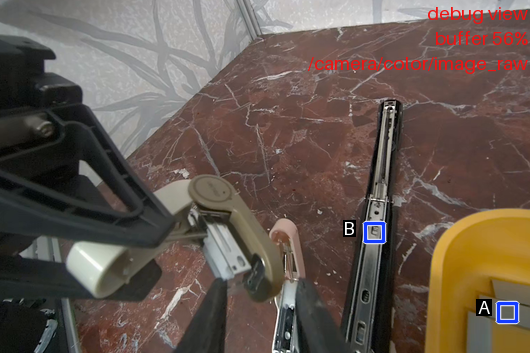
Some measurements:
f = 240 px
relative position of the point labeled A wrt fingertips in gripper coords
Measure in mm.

174 to the right, 79 down, 37 forward

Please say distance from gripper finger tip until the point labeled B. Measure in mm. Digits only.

164

